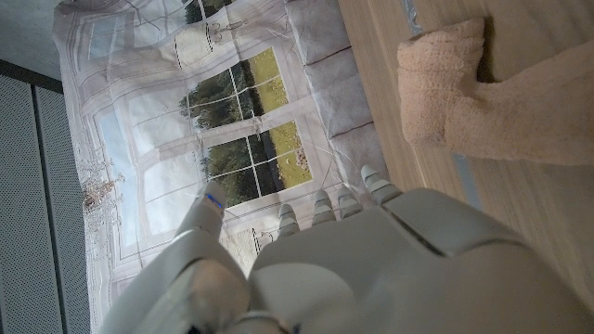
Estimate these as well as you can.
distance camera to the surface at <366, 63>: 417 mm
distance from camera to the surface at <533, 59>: 117 mm
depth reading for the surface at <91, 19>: 697 mm
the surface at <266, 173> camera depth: 489 mm
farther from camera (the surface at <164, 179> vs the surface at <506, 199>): the surface at <164, 179>
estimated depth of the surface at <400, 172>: 388 mm
